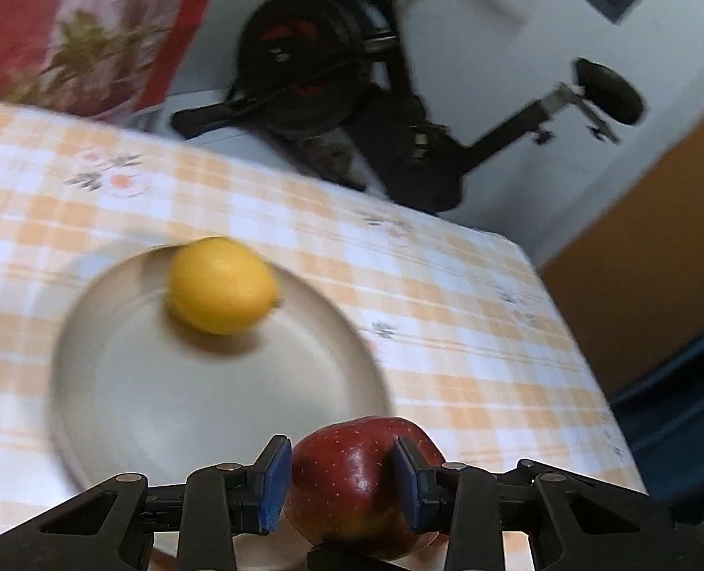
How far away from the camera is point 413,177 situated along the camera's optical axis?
47.88 inches

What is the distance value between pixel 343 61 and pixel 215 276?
1.100m

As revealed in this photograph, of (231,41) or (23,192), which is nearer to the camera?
(23,192)

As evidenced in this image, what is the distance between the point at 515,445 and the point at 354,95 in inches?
42.88

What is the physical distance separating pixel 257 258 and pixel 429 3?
138.0 centimetres

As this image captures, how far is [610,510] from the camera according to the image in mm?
72

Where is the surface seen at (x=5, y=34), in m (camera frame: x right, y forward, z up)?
(-0.461, 0.415, 0.365)

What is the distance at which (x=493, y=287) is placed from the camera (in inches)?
20.09

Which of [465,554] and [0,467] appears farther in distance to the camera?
[0,467]

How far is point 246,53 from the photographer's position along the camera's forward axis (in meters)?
1.281

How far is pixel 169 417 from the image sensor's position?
216mm

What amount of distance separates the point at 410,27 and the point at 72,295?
1.420 m

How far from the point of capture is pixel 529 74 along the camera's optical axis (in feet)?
3.941

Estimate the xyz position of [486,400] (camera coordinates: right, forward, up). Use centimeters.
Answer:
(11.5, 36.9, -9.6)

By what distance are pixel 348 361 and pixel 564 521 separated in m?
0.231

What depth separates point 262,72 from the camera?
1.285 meters

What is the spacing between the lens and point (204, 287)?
0.232 m

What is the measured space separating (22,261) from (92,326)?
0.076 m

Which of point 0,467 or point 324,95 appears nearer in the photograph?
point 0,467

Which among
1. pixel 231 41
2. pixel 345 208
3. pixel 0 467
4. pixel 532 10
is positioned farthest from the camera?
pixel 231 41

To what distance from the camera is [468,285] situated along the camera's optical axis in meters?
0.478

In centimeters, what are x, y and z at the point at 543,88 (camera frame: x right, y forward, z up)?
(57.4, 120.0, 60.9)

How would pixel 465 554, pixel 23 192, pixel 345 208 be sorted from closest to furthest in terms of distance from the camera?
pixel 465 554 → pixel 23 192 → pixel 345 208
